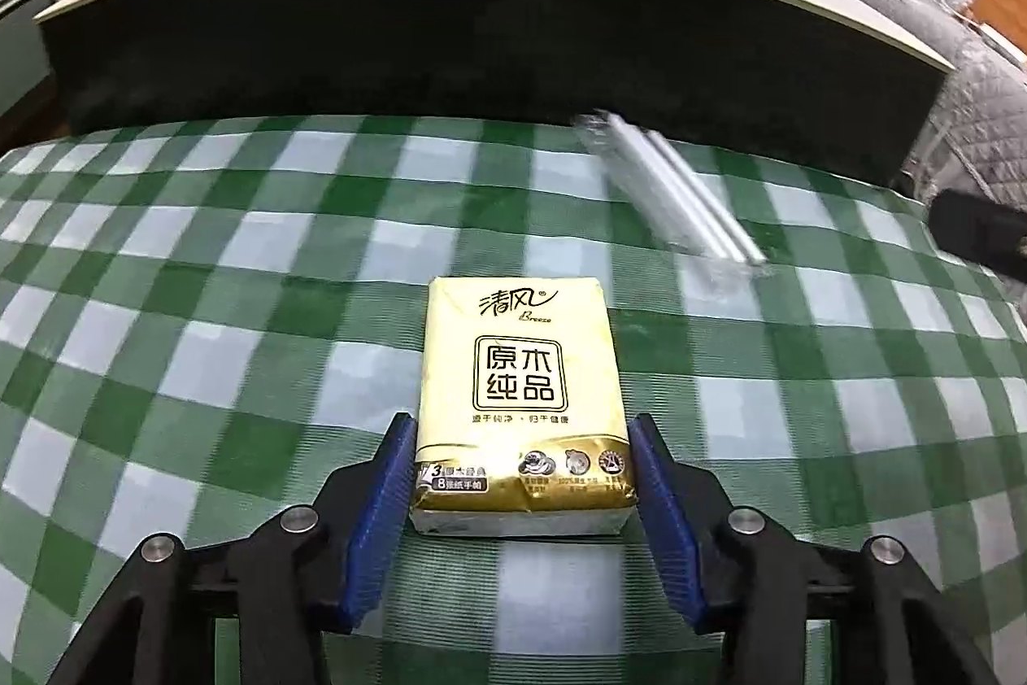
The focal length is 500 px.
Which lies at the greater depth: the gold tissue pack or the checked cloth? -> The checked cloth
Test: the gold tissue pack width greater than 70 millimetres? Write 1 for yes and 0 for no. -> 0
